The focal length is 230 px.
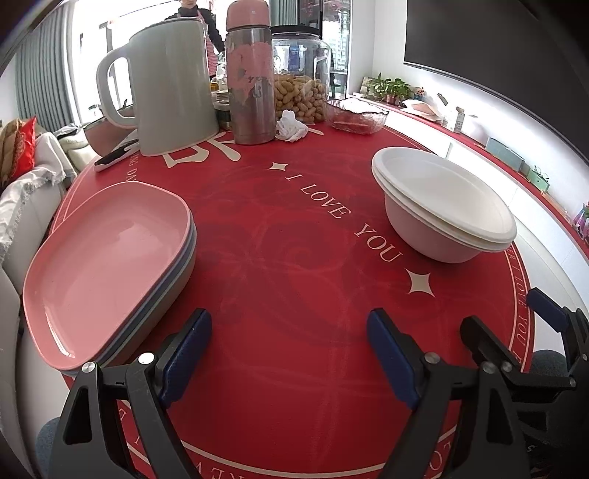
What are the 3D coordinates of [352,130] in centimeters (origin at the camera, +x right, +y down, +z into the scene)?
(11.1, -21.1, 34.3)

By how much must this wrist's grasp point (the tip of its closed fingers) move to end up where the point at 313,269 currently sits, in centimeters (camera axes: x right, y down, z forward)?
(1.6, -2.3, 1.5)

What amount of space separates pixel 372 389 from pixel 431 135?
1.680 metres

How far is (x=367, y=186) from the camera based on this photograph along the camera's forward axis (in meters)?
0.220

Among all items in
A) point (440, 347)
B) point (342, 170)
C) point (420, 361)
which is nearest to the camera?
point (420, 361)

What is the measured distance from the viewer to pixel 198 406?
8.6cm

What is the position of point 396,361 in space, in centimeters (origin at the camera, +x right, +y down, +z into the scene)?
(4.3, 4.4, 7.6)

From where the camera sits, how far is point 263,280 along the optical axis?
5.50 inches

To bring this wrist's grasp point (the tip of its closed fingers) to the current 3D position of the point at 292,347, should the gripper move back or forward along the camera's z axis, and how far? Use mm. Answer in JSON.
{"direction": "back", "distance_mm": 20}

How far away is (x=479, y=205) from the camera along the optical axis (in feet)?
0.486

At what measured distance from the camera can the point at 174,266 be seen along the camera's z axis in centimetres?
10.3

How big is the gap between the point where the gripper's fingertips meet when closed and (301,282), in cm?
2.0

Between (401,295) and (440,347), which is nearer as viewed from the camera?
(440,347)

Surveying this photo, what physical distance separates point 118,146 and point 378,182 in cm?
49.0

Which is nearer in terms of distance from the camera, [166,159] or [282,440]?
[282,440]

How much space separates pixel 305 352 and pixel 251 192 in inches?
6.09

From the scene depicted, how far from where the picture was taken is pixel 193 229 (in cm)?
12.0

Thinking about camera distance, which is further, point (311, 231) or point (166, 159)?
point (166, 159)

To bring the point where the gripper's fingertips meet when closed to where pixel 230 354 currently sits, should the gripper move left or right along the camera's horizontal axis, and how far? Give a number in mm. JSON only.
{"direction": "left", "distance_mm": 30}

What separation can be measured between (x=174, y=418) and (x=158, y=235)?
119mm

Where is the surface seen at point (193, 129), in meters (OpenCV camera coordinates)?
(-0.156, -0.199, 0.307)

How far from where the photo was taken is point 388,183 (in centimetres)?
12.8

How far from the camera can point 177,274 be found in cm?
10.6

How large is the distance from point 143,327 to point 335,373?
0.097m

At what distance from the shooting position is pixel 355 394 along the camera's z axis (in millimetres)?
92

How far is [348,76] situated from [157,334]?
233.3cm

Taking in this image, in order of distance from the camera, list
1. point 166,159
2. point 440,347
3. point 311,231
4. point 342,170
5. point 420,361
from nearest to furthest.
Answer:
point 420,361 < point 440,347 < point 311,231 < point 342,170 < point 166,159
